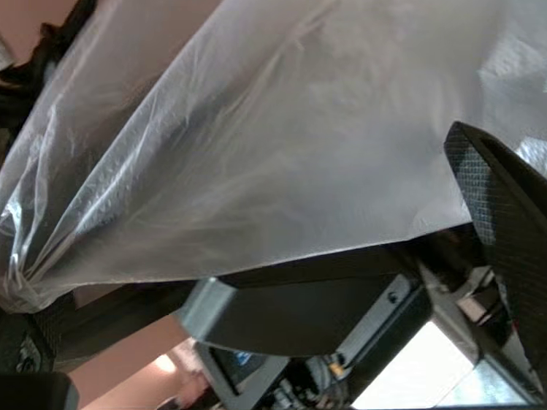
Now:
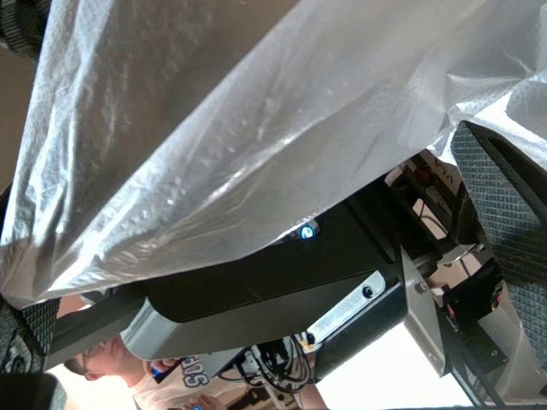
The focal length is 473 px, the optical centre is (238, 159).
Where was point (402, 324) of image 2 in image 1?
[430, 321]
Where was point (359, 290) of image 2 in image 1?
[385, 297]
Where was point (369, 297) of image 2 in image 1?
[394, 303]
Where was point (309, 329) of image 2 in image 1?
[339, 349]
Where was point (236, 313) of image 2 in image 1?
[281, 294]
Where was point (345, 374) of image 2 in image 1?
[380, 388]
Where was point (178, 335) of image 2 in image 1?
[233, 306]
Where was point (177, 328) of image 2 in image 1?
[233, 296]
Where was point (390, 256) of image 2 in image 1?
[408, 263]
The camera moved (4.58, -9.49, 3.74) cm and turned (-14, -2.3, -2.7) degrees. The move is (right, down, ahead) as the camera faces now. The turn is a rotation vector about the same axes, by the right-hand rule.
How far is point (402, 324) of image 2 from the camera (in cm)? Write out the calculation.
Same point in image 1: (430, 321)
Lens distortion: small
Without the rotation = (430, 321) rotated by (14, 2.3, 2.7) degrees = (437, 210)
Disparity in y = 210 - 324 = -114 px
Pixels from centre = 210 - 159 = 51 px
Depth = (focal length * move down - pixels from centre * move ahead) / disparity = (473 * (-9.49) - 51 * 3.74) / (-114) = (-4488.77 - 190.74) / (-114) = -4679.51 / (-114) = 41.0 cm
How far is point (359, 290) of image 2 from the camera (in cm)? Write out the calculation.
Same point in image 1: (385, 297)
Lens distortion: small
Without the rotation = (385, 297) rotated by (14, 2.3, 2.7) degrees = (396, 186)
Disparity in y = 186 - 290 = -104 px
Pixels from centre = 186 - 159 = 27 px
Depth = (focal length * move down - pixels from centre * move ahead) / disparity = (473 * (-9.49) - 27 * 3.74) / (-104) = (-4488.77 - 100.98) / (-104) = -4589.75 / (-104) = 44.1 cm
